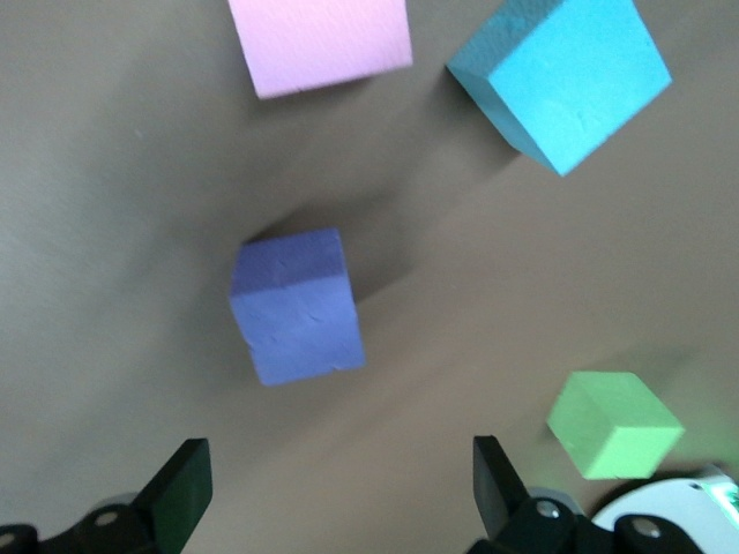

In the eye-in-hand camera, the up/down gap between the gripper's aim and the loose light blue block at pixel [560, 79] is 138 millimetres up.
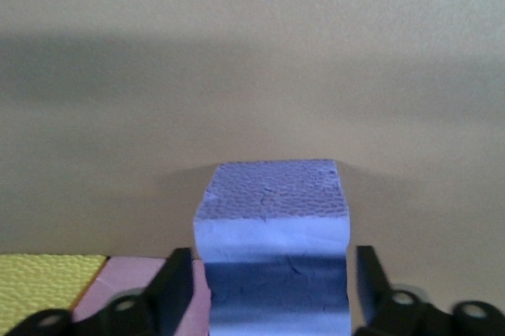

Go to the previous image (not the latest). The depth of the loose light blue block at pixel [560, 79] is 181 millimetres.
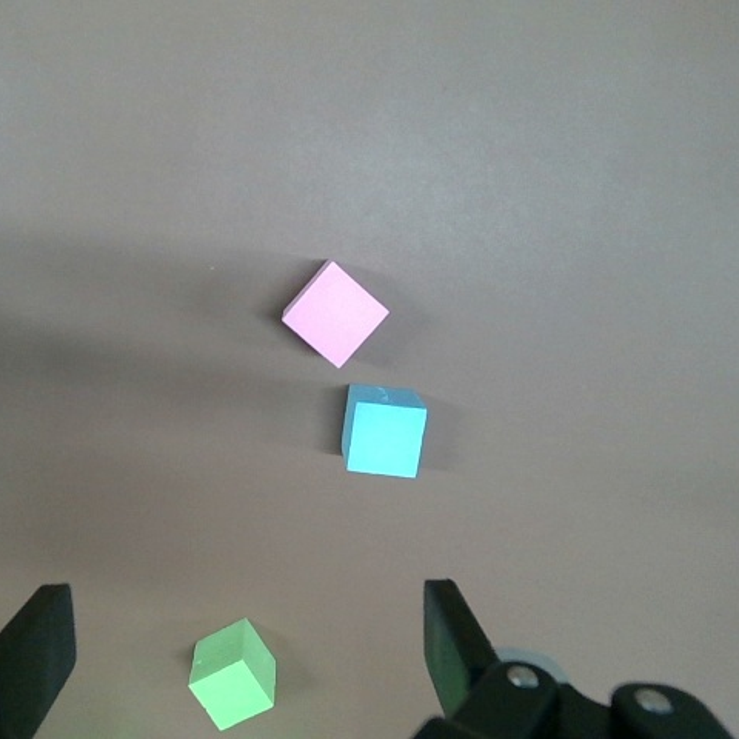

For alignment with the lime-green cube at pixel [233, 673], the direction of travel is left.
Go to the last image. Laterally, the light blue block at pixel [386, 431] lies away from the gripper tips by 92 millimetres right.
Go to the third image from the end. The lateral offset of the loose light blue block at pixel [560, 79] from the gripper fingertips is 88 millimetres right.
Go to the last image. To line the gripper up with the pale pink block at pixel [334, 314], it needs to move 48 millimetres right.
